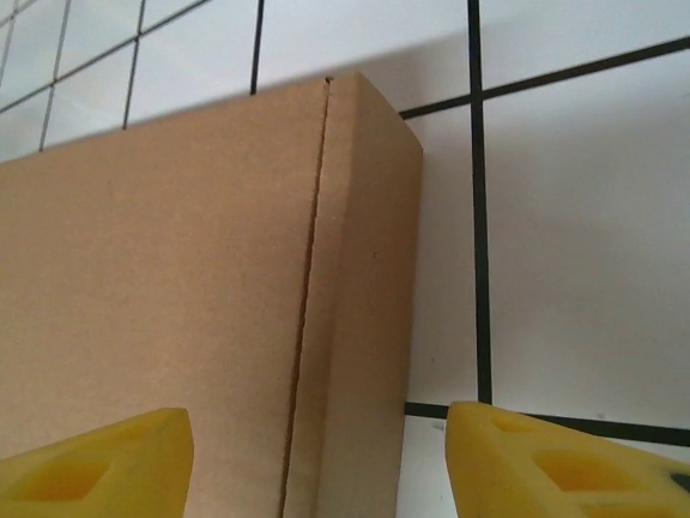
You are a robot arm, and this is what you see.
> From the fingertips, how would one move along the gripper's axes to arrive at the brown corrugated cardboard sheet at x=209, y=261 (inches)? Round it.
1 inch left, 0 inches up and 2 inches forward
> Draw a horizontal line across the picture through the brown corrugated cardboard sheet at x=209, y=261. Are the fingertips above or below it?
below
